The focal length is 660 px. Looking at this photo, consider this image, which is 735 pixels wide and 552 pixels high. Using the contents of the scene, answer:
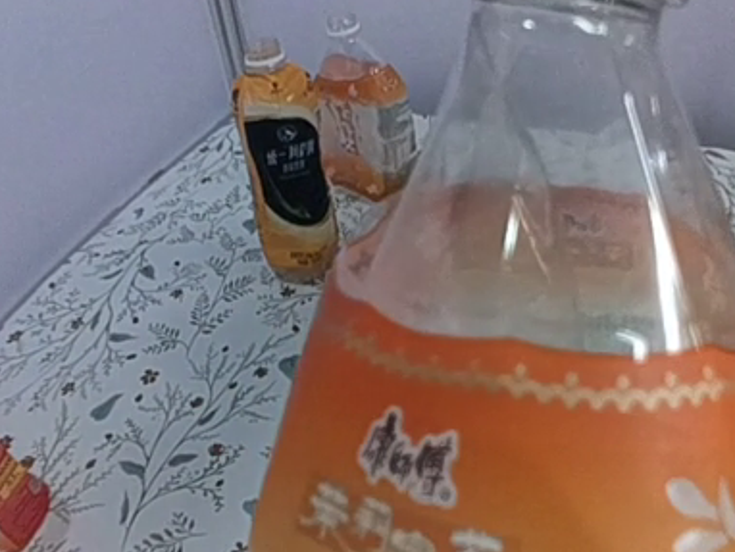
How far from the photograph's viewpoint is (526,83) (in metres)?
0.067

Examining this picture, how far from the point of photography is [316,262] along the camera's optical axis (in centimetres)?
57.3

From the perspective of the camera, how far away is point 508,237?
61mm

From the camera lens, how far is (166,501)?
422 millimetres

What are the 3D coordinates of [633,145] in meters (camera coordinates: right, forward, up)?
(0.028, 0.064, 0.014)

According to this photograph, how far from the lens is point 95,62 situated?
28.59 inches

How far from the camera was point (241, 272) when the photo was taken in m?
0.620

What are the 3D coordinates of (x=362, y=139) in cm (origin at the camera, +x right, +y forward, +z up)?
(-0.6, 63.1, 13.3)

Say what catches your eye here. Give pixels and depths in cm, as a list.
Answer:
- dark-labelled bottle (287, 156): 51.5 cm
- pale bottle (370, 110): 60.1 cm

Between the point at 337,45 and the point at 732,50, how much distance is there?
470mm

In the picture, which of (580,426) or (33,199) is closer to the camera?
(580,426)

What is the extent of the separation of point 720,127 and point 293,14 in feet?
1.985

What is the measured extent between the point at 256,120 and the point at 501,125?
1.458 feet

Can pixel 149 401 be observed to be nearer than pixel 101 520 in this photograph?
No

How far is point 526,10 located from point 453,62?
81.0 cm

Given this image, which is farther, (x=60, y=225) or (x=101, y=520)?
(x=60, y=225)

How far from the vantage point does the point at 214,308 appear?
0.581 m

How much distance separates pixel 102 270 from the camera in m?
0.665
